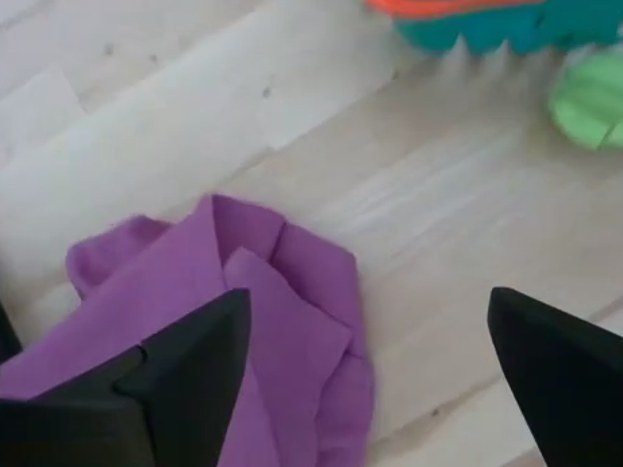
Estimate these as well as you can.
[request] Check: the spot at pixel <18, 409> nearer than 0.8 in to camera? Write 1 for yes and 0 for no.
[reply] 0
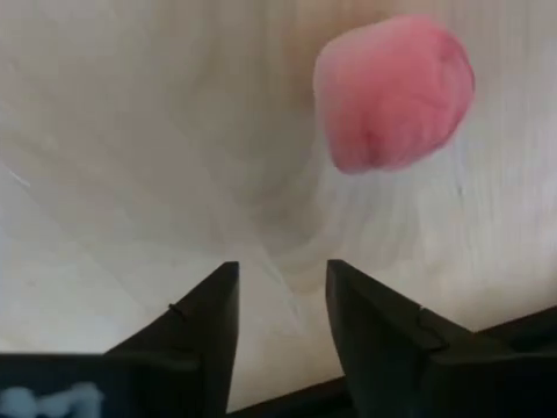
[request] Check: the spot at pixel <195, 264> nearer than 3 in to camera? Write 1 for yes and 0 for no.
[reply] 0
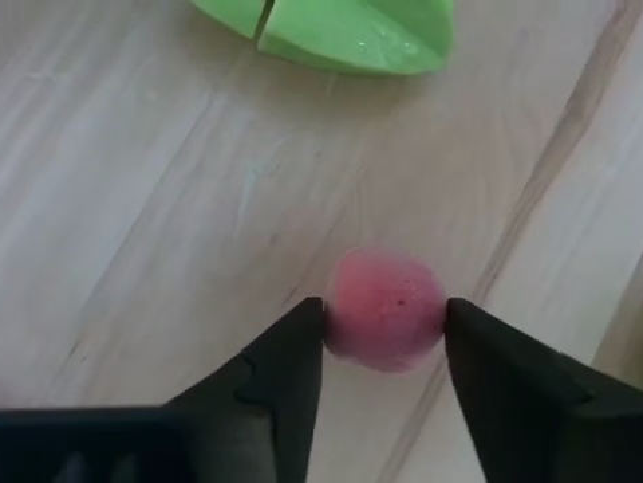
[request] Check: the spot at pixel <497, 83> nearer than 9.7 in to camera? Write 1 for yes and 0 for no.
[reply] 1
